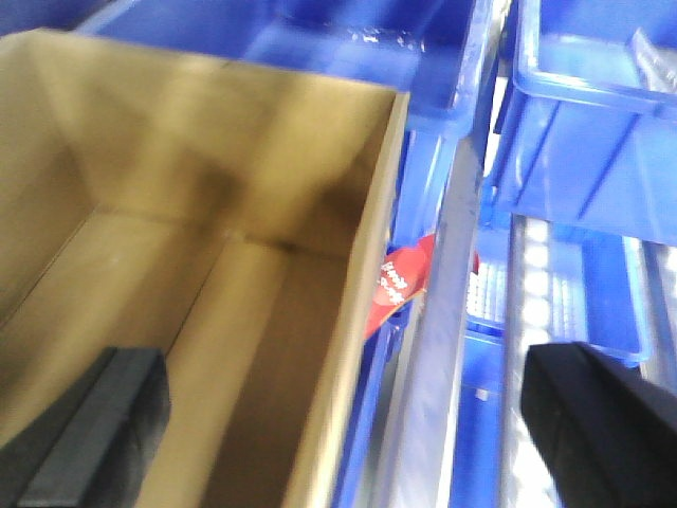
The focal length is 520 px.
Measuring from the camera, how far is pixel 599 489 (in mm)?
83

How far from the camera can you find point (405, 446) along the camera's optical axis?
37.2 cm

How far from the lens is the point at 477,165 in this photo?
0.54 m

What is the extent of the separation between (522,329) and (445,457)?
0.626 ft

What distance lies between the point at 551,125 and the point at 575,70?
0.34m

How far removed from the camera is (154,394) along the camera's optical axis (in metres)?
0.11

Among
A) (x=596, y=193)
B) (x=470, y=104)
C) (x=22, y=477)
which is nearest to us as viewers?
(x=22, y=477)

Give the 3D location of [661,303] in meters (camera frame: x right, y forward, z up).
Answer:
(0.318, 0.517, -0.066)

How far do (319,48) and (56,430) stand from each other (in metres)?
0.83

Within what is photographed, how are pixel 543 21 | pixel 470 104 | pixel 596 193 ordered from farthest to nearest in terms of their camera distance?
pixel 543 21, pixel 596 193, pixel 470 104

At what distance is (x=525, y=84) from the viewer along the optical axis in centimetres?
46.4

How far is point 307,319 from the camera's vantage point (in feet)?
1.49

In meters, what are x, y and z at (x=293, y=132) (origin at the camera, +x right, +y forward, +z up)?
(-0.034, 0.408, 0.080)

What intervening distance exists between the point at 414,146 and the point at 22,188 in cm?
32.6

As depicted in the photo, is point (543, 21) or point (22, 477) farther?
point (543, 21)

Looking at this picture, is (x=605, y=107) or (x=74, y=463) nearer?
(x=74, y=463)

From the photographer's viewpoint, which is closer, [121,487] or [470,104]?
[121,487]

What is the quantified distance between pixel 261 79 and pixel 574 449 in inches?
13.32

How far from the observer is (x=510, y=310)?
528 millimetres

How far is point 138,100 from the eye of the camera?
415 millimetres

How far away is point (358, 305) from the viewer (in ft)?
0.83

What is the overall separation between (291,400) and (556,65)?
63.4 cm

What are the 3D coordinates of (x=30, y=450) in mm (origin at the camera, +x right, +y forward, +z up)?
(-46, 79, -32)
